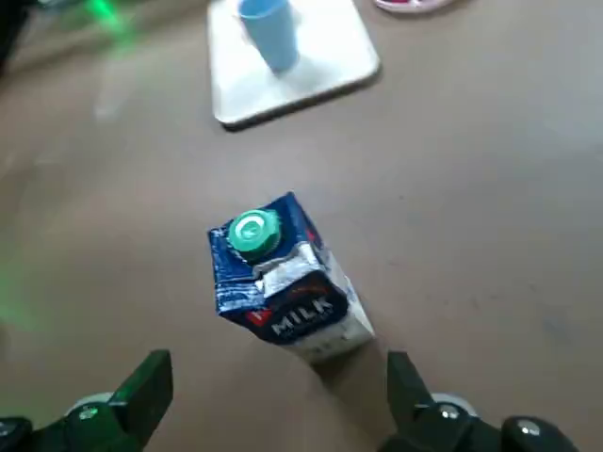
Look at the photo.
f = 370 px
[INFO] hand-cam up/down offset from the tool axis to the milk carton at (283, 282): 1.7 cm up
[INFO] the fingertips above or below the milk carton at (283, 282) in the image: below
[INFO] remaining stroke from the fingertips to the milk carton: 5.4 cm
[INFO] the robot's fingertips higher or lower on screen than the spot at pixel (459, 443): higher
